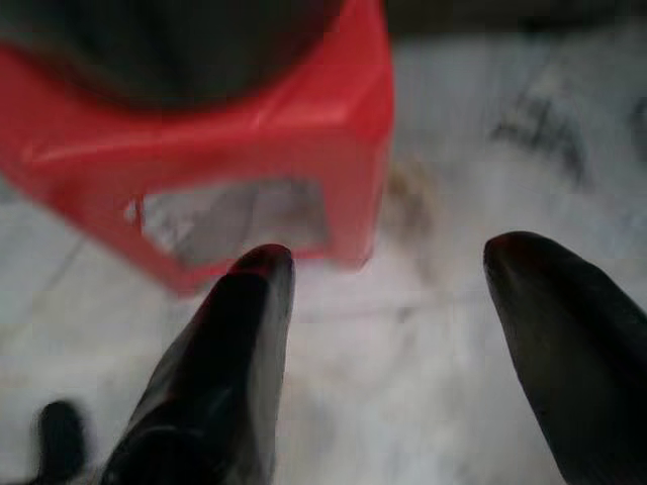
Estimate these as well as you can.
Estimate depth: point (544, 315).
about 0.075 m
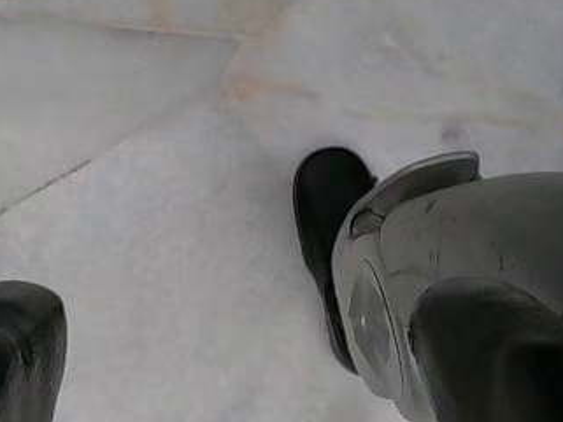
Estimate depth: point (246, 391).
about 0.626 m
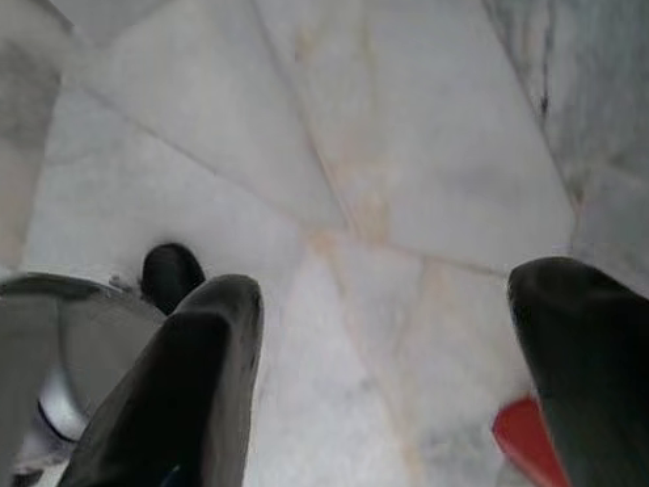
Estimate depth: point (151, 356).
about 0.065 m
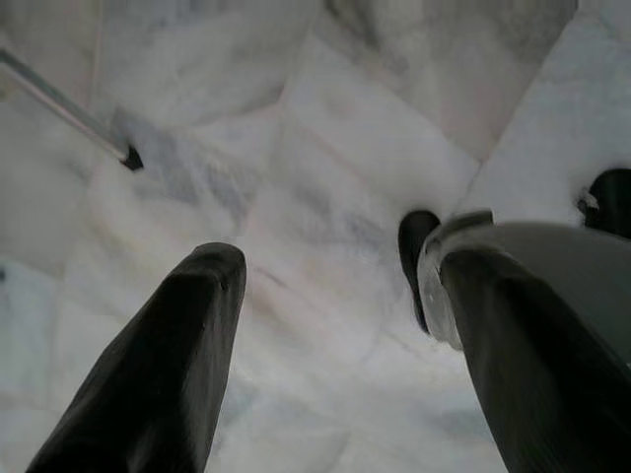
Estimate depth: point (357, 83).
about 0.574 m
